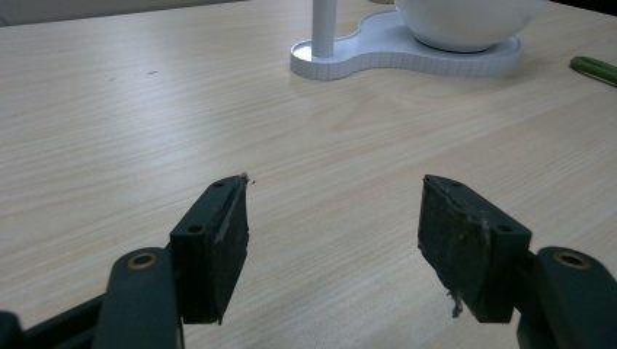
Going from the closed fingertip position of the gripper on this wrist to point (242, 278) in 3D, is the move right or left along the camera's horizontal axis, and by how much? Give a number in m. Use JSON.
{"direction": "left", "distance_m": 0.038}

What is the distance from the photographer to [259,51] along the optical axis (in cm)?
32.1

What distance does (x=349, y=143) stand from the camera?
208 millimetres

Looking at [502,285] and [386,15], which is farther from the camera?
[386,15]

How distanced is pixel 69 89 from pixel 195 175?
16.2 cm

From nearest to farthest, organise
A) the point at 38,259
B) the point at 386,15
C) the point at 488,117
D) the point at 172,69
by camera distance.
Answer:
1. the point at 38,259
2. the point at 488,117
3. the point at 172,69
4. the point at 386,15

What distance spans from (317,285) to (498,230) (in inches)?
3.23

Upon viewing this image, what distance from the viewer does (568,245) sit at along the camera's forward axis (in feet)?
0.495

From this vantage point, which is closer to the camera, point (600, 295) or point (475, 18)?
point (600, 295)

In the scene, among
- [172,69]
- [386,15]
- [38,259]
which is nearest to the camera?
[38,259]

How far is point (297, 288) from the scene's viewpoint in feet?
0.429

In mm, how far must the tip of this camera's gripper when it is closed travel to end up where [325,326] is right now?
51

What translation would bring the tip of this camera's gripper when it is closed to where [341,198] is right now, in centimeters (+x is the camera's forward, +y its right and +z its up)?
(5.7, 0.8, -0.5)

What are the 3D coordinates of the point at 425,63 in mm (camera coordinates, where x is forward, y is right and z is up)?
(288, 107, 102)

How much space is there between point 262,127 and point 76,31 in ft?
0.976

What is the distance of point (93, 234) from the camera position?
148 millimetres

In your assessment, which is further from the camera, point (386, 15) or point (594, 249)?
point (386, 15)

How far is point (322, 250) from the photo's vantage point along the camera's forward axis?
0.145m

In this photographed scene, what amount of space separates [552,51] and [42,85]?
49.8 centimetres

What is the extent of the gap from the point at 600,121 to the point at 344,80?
0.198 m

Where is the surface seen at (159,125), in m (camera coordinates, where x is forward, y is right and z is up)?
(0.217, -0.103, 0.034)

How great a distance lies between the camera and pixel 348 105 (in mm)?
244

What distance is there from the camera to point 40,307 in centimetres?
12.2

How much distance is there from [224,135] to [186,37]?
0.205 m

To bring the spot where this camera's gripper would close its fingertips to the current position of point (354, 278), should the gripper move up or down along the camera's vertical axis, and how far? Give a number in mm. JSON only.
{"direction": "down", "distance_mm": 37}

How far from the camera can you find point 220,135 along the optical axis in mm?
210

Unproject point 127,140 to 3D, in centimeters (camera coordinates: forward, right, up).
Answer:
(20.4, -11.8, 2.2)
